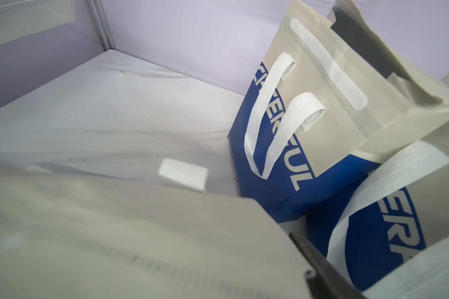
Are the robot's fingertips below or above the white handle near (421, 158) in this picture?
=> below
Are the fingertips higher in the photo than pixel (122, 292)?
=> yes
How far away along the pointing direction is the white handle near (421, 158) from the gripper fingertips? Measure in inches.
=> 2.3 in
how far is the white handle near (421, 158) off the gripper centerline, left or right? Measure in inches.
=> right: 6.3 in
